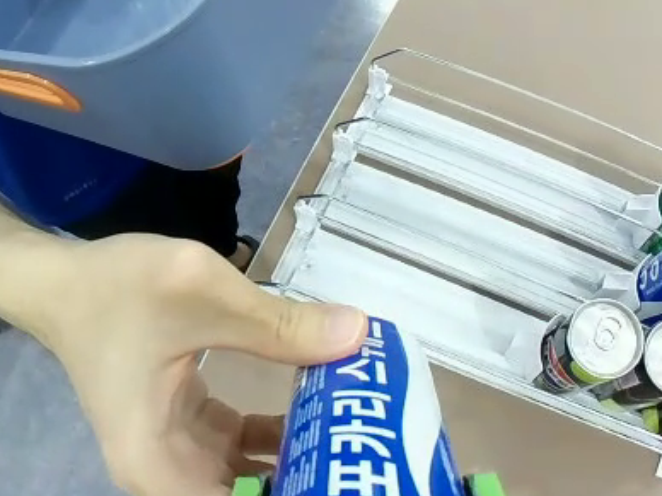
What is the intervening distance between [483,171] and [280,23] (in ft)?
1.00

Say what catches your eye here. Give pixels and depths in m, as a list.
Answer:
- dispenser [454, 191]: 0.528 m
- blue-white Pocari can [360, 472]: 0.118 m

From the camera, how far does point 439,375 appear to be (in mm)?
475

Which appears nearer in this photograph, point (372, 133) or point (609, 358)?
point (609, 358)

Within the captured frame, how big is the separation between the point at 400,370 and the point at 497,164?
398 mm

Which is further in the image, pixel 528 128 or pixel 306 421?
pixel 528 128

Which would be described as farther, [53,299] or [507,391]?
[507,391]

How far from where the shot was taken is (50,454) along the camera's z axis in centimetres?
132.7

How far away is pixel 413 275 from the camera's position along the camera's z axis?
50.0cm

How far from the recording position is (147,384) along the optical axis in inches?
7.97

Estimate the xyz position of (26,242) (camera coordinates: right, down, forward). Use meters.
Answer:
(-0.121, -0.004, 0.223)

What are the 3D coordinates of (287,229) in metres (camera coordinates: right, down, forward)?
(-0.037, -0.016, 0.520)

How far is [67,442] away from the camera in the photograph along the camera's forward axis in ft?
4.38

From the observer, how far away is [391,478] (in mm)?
117

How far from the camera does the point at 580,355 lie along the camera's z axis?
1.156ft

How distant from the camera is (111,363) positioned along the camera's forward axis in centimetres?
20.3

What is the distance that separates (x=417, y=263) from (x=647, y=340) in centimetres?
20.8

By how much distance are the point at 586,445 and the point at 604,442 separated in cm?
1.7
